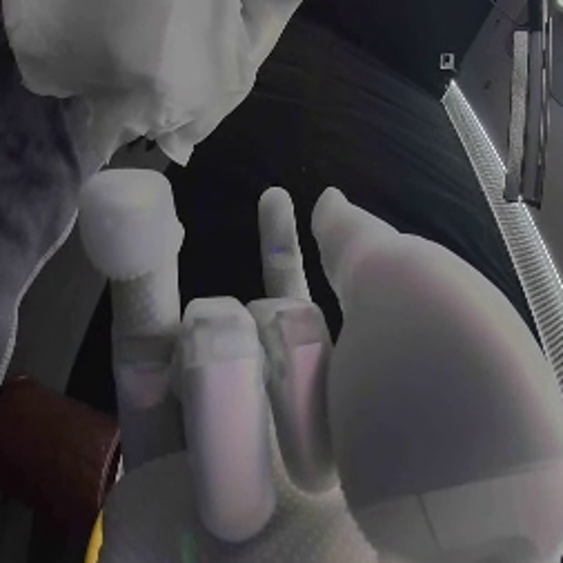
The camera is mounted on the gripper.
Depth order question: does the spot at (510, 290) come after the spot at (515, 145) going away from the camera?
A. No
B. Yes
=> B
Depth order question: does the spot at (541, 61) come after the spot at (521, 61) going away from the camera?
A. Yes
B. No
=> B
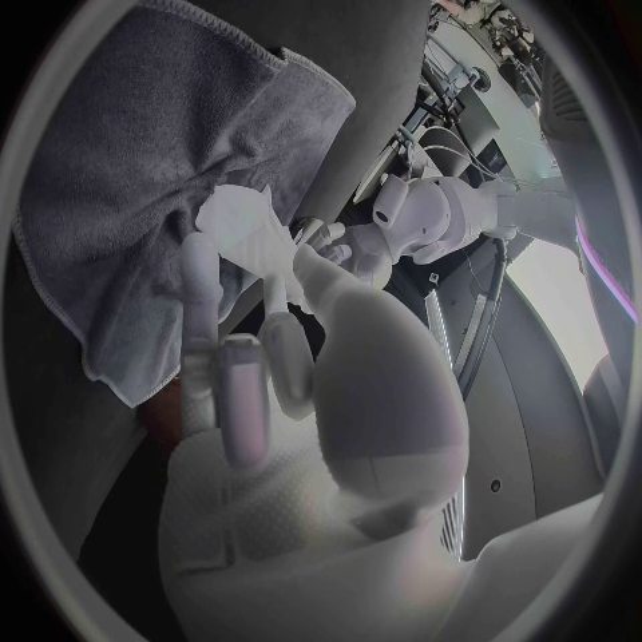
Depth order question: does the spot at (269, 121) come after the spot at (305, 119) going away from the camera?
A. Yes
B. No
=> B
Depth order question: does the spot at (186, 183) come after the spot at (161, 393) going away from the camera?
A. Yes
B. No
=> B
